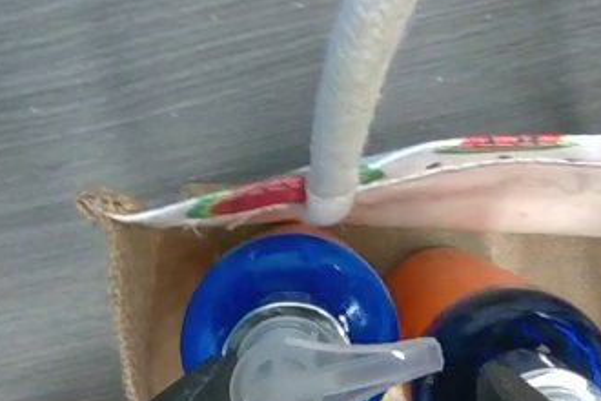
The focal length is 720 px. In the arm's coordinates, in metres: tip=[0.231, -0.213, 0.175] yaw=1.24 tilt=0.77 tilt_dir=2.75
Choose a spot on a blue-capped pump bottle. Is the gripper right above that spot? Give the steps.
Blue-capped pump bottle: at (292, 301)
Going straight down, the gripper lands at: (357, 376)
Gap right in the picture ≈ -0.015 m
Gap up in the picture ≈ 0.013 m
Picture right, in the arm's axes = (cos(yaw), sin(yaw)) = (cos(1.24), sin(1.24)) = (0.325, 0.946)
Picture up, in the arm's axes = (-sin(yaw), cos(yaw)) = (-0.946, 0.325)
Move = gap right * picture right + gap up * picture up = -0.015 * (0.325, 0.946) + 0.013 * (-0.946, 0.325) = (-0.017, -0.010) m
Target = tip + move = (0.231, -0.213) + (-0.017, -0.010) = (0.214, -0.223) m
Length of the move = sqrt((-0.017)^2 + (-0.010)^2) = 0.01972 m
Lined up (within 0.02 m)? 0.01972 < 0.02, so yes
